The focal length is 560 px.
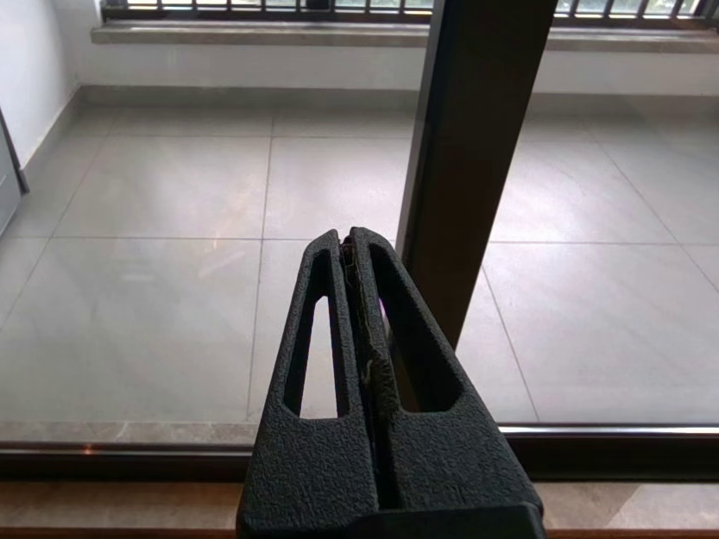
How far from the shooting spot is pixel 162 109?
204.6 cm

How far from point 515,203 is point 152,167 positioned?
1.18 m

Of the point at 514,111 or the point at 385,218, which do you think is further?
the point at 385,218

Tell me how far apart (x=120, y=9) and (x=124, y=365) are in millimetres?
1464

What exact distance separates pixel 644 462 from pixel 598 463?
0.07 m

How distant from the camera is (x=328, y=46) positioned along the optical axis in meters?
2.03

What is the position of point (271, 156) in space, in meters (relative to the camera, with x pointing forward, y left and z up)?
(1.893, 0.310, 0.389)

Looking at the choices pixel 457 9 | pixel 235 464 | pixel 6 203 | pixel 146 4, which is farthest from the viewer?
pixel 146 4

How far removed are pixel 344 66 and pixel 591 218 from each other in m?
1.03

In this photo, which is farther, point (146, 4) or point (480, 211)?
point (146, 4)

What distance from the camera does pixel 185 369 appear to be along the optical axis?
122.4 cm

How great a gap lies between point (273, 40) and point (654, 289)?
1482 mm

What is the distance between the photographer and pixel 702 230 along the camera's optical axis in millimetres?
1720

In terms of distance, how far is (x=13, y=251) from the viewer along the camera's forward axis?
1.44 meters

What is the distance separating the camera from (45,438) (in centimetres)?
91.9

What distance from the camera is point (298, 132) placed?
79.18 inches

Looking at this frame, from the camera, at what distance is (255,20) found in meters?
2.07

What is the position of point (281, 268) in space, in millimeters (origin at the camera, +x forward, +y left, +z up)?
(1486, 215, 1)

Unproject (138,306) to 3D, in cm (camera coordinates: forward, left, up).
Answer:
(134.1, 55.8, -9.4)

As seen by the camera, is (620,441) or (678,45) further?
(678,45)

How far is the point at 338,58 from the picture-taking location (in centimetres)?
206.8

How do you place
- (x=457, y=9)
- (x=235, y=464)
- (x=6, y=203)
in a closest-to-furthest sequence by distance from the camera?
(x=457, y=9), (x=235, y=464), (x=6, y=203)

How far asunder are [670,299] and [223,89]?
1676mm
